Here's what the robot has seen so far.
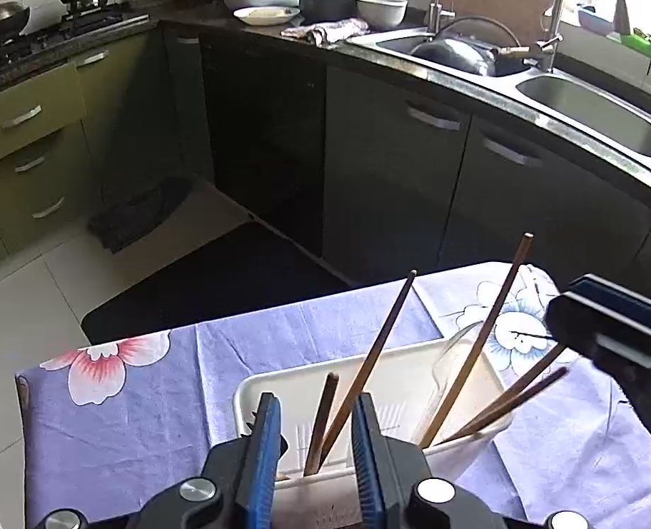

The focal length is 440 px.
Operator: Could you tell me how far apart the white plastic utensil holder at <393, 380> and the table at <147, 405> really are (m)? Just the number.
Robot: 0.255
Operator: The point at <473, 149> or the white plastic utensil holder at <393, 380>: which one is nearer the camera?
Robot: white plastic utensil holder at <393, 380>
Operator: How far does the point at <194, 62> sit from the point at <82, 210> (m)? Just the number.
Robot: 0.769
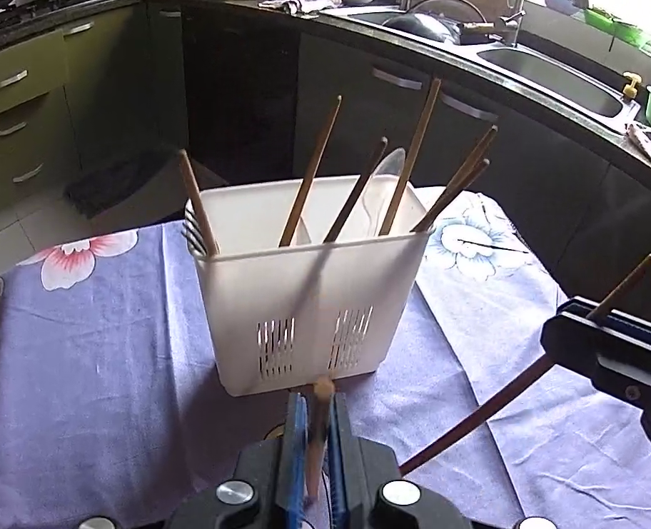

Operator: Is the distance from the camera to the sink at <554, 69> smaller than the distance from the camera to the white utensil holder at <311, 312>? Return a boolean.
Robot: False
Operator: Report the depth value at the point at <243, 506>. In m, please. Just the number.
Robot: 0.072
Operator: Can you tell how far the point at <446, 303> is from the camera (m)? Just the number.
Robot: 0.433
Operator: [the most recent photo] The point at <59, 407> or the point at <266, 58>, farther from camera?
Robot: point at <266, 58>
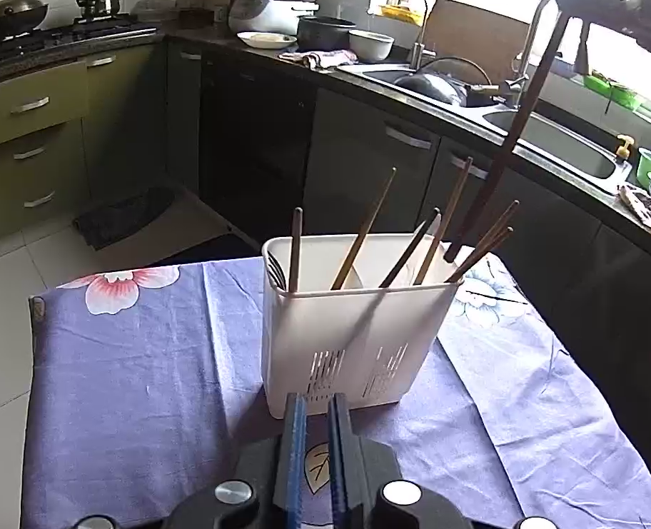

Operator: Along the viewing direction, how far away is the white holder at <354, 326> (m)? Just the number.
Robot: 0.312
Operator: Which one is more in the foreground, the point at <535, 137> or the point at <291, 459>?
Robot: point at <291, 459>
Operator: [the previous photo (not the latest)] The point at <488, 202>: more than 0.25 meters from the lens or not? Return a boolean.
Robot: True
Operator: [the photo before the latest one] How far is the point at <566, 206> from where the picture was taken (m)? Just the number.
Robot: 0.776
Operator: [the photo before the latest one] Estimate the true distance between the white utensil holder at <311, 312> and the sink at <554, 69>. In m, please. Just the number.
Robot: 1.129
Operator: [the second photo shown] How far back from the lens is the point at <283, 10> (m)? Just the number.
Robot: 1.050
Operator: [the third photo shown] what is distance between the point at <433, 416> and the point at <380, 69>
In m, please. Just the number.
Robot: 1.152
